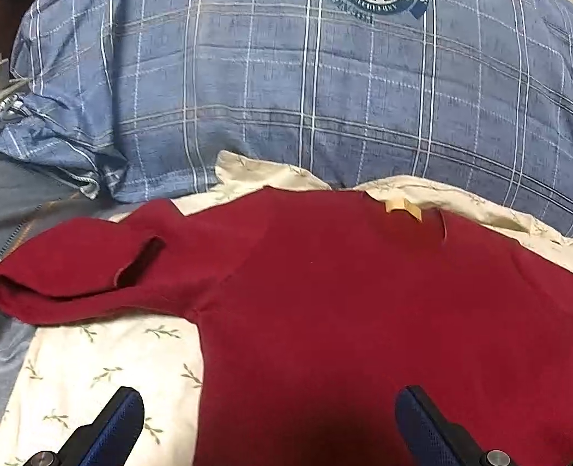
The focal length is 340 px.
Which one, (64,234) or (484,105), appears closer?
(64,234)

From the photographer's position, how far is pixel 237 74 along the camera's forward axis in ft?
1.339

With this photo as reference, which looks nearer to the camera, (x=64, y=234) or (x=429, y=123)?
(x=64, y=234)

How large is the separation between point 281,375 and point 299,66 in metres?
0.377

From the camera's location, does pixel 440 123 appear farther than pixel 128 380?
Yes

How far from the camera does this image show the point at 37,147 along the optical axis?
1.141ft

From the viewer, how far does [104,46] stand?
0.377 meters

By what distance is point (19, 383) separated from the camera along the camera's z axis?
191 mm

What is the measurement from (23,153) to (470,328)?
20.61 inches

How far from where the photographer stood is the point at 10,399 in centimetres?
17.8

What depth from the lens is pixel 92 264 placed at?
25.5cm

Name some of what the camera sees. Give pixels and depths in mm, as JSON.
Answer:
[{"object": "big blue checked quilt", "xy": [319, 87], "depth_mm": 412}]

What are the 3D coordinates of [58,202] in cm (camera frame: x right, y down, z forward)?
(-29.2, -5.2, 36.3)

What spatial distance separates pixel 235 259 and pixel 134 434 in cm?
19.4

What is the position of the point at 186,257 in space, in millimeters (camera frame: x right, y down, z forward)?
(-85, 19, 275)

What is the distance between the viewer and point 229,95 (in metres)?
0.415

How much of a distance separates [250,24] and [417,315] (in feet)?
1.321

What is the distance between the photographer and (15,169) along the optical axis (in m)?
0.323
